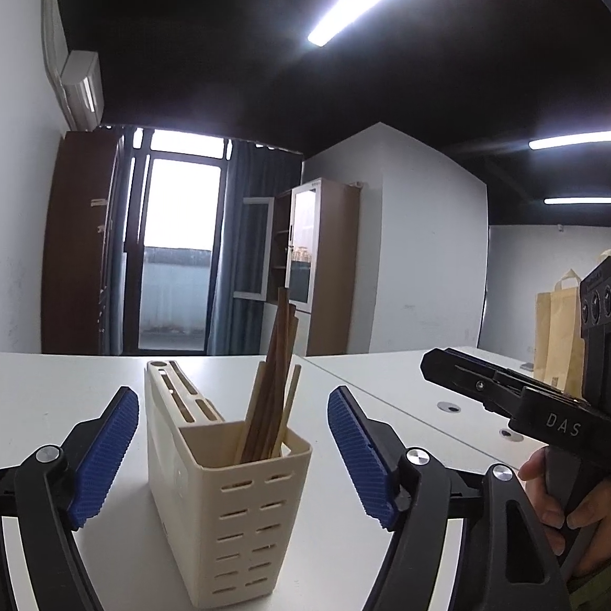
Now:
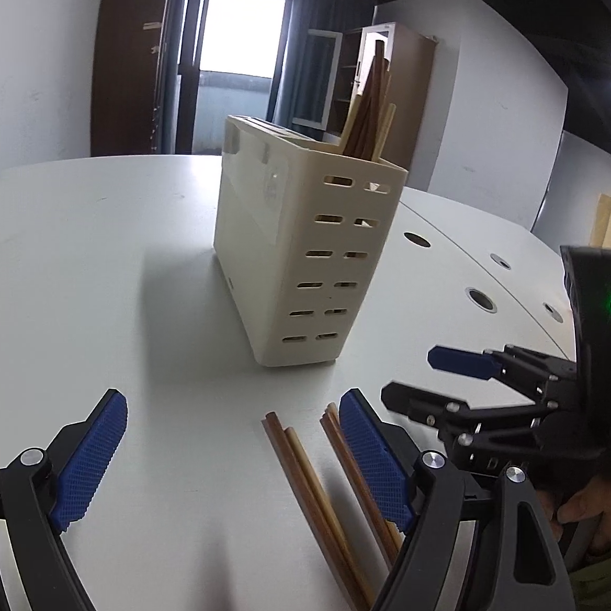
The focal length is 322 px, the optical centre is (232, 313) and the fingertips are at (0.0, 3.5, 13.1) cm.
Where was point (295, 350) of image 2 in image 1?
[227, 598]
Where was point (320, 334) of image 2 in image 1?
[249, 582]
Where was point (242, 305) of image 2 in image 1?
[176, 556]
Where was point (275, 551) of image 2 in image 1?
out of view
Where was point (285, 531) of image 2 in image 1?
out of view
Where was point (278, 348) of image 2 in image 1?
[210, 598]
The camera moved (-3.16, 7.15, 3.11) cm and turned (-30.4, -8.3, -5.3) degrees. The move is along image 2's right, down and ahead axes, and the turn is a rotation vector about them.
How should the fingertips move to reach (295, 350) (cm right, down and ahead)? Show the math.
Match in image 1: (227, 598)
Lens distortion: too large to triangulate
Depth ≈ 22.5 cm
Right of the camera ≈ 4.5 cm
Down from the camera ≈ 2.7 cm
From the fingertips = (right, down, depth) - fingertips = (4.5, 2.7, 22.5) - (0.0, 3.5, 13.1) = (4.5, -0.8, 9.4) cm
Would closing now pinch that exact spot? no
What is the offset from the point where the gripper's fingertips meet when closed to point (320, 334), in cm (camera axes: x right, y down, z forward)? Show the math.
Match in image 1: (249, 582)
Lens distortion: too large to triangulate
Depth ≈ 22.1 cm
Right of the camera ≈ 6.3 cm
Down from the camera ≈ 1.5 cm
From the fingertips = (right, down, depth) - fingertips = (6.3, 1.5, 22.1) - (0.0, 3.5, 13.1) = (6.3, -2.0, 9.0) cm
Would closing now pinch that exact spot? no
